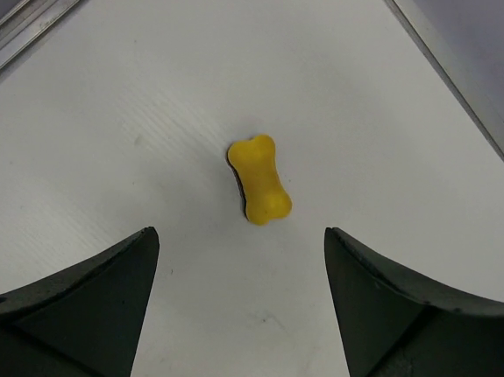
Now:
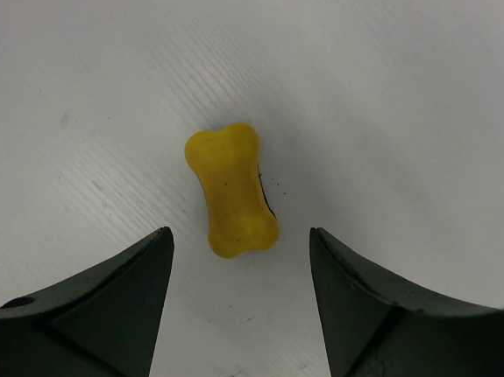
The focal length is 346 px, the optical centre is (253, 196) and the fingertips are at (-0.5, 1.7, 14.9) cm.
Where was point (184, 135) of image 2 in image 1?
[221, 146]
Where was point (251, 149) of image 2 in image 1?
[271, 150]
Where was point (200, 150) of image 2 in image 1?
[238, 153]
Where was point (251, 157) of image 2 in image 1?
[271, 156]
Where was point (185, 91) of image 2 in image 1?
[222, 116]
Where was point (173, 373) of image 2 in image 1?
[218, 321]
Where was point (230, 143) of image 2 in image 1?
[257, 148]
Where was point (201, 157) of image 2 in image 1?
[239, 157]
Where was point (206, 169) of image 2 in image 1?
[242, 165]
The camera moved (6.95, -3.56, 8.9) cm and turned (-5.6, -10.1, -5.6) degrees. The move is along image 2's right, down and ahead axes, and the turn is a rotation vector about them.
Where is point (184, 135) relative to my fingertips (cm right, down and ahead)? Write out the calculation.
Same point in image 1: (221, 146)
Lens distortion: small
With the camera's turn undone = (221, 146) rotated by (5.6, 10.1, 5.6) degrees = (289, 111)
Disparity in x = 289 - 184 = 105 px
Pixels from centre = 289 - 253 = 36 px
Depth = (focal length × move right - pixels from centre × move ahead) / disparity = (346 × 6.95 - 36 × 8.9) / 105 = (2404.7 - 320.4) / 105 = 2084.3 / 105 = 19.9 cm
Right of the camera = (x - centre x) × depth / focal length = (184 - 253) × 19.9 / 346 = -4.0 cm
Down from the camera = (y - centre y) × depth / focal length = (135 - 196) × 19.9 / 346 = -3.5 cm
Offset = (right, down, depth) - fingertips = (-4.0, -3.5, 19.9) - (-0.5, 1.7, 14.9) = (-3.5, -5.2, 5.0) cm
Between the fingers? no
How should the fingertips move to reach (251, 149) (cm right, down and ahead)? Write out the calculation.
Same point in image 1: (271, 150)
Lens distortion: small
With the camera's turn undone = (271, 150) rotated by (5.6, 10.1, 5.6) degrees = (341, 118)
Disparity in x = 341 - 251 = 90 px
Pixels from centre = 341 - 253 = 88 px
Depth = (focal length × move right - pixels from centre × move ahead) / disparity = (346 × 6.95 - 88 × 8.9) / 90 = (2404.7 - 783.2) / 90 = 1621.5 / 90 = 18.0 cm
Right of the camera = (x - centre x) × depth / focal length = (251 - 253) × 18.0 / 346 = -0.1 cm
Down from the camera = (y - centre y) × depth / focal length = (149 - 196) × 18.0 / 346 = -2.4 cm
Offset = (right, down, depth) - fingertips = (-0.1, -2.4, 18.0) - (-0.5, 1.7, 14.9) = (0.4, -4.1, 3.1) cm
Between the fingers? no
